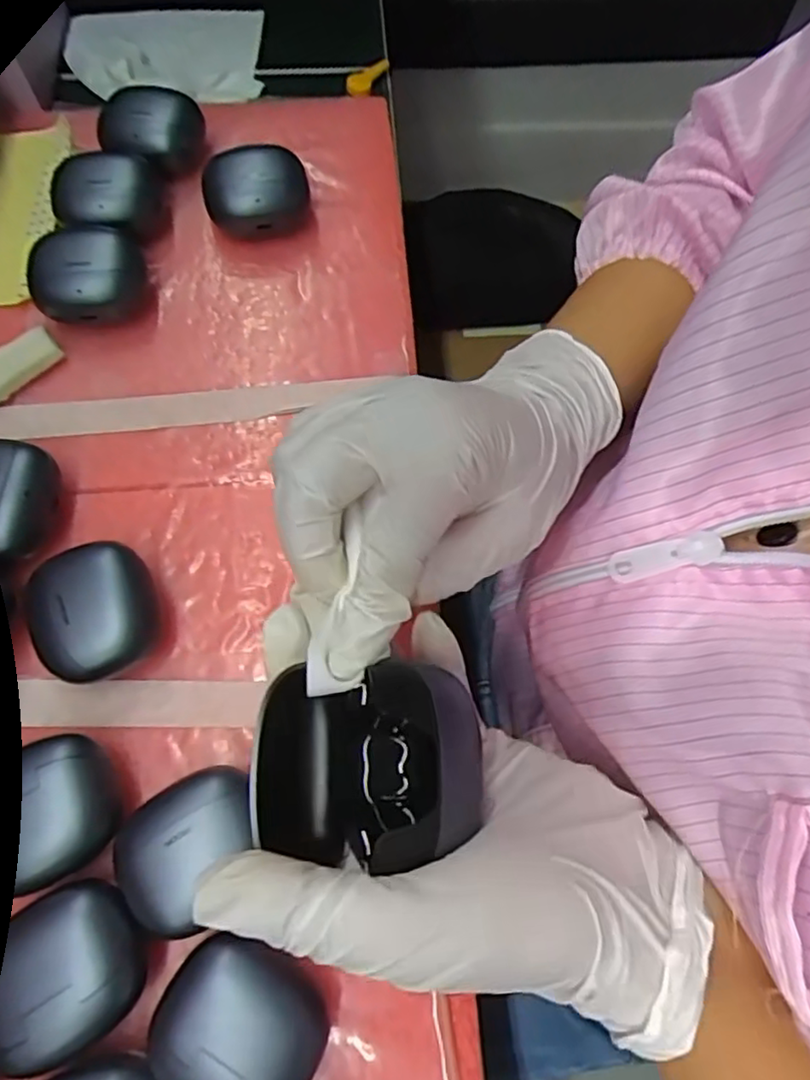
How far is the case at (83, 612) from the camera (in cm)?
27.0
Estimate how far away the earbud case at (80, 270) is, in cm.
32.7
